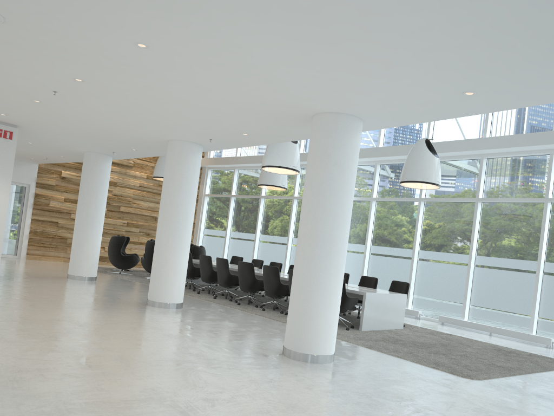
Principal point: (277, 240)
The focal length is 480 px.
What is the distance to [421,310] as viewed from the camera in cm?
1275

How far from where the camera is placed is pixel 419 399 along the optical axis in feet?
16.0

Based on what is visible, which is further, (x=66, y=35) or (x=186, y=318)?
(x=186, y=318)

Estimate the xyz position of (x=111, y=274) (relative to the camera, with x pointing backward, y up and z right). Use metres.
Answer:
(-13.78, -0.96, -4.75)

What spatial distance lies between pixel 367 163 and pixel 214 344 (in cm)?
958

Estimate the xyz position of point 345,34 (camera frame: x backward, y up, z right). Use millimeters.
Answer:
(-3850, 1654, 554)

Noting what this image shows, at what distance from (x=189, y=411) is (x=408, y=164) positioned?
8.00 metres

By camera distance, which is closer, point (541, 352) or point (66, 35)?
point (66, 35)

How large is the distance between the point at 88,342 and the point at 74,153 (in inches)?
315

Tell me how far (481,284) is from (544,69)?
8439mm

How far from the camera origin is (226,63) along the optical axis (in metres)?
4.79

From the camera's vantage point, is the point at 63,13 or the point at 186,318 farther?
the point at 186,318

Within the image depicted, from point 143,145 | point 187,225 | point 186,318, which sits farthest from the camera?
point 143,145

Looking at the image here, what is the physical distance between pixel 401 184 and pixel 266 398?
735 cm

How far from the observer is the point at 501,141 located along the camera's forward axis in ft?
36.3

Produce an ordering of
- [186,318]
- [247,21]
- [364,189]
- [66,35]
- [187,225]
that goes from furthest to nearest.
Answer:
[364,189] > [187,225] > [186,318] > [66,35] > [247,21]

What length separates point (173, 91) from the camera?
5.92 metres

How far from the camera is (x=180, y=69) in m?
5.13

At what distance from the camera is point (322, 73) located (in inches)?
187

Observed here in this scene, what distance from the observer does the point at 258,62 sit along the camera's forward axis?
183 inches

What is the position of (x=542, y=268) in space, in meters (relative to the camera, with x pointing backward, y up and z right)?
(-10.58, -0.60, 5.86)

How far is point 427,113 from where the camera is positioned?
5.54 meters

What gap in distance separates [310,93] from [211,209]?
14356mm
